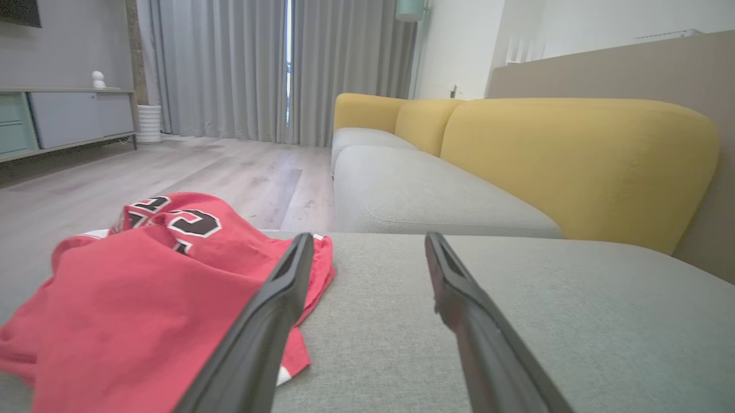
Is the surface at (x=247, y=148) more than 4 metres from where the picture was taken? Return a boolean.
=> False
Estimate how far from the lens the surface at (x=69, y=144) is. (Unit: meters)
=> 1.68 metres.
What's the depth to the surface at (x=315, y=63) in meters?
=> 3.26 metres.
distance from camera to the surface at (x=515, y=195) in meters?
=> 0.99 metres.
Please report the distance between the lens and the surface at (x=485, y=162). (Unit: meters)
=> 1.21 metres.
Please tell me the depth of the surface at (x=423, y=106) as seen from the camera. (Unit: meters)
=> 2.03 metres.
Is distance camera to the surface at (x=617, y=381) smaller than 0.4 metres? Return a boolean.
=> True
